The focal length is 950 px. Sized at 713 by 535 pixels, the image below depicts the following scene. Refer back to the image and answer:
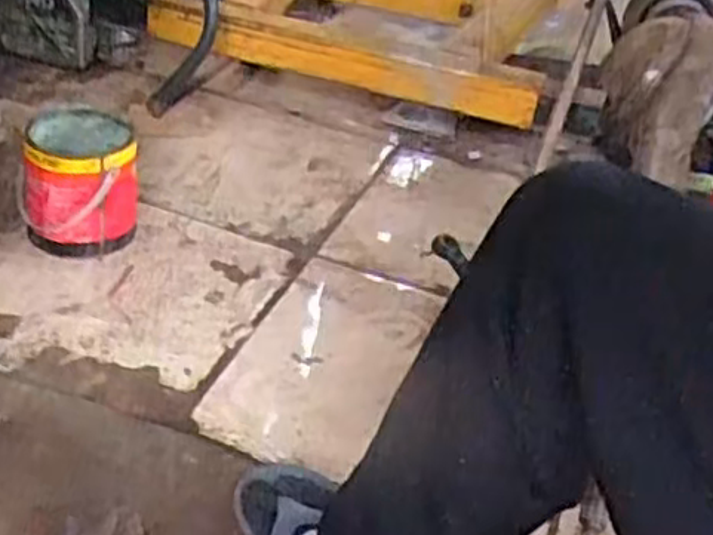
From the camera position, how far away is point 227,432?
41.04 inches

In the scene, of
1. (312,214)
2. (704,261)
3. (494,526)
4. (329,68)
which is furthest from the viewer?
(329,68)

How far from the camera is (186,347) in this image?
1150 millimetres

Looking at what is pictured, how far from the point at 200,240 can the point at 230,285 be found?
4.08 inches

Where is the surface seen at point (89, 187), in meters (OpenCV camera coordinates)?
(-0.347, -0.105, 1.205)

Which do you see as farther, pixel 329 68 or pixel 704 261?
pixel 329 68

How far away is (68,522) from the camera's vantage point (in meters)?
0.879

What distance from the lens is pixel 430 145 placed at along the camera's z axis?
1.709 meters

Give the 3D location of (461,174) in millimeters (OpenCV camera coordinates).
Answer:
(179, -160, 1656)

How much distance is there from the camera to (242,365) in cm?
111.9

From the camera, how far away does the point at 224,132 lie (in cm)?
157.5

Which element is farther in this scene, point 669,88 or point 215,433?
point 669,88

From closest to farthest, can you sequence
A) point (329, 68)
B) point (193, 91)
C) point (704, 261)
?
point (704, 261) < point (329, 68) < point (193, 91)

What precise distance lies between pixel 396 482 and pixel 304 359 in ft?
1.820

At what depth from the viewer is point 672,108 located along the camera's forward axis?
1478 millimetres

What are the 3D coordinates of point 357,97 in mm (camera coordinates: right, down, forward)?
(2, -312, 1744)

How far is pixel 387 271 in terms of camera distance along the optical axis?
1378 mm

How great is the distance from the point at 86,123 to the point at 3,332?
0.331m

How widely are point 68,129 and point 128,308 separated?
0.903 ft

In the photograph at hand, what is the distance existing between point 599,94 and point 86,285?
867 mm

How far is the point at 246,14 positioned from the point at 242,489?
0.962 meters

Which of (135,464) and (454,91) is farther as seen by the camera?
(454,91)

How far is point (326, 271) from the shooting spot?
133.8 centimetres
